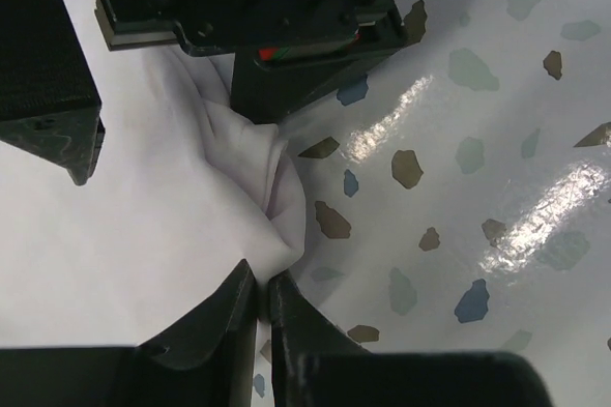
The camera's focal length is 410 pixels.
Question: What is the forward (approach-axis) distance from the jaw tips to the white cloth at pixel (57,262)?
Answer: 0.039 m

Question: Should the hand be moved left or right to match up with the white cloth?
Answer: Left

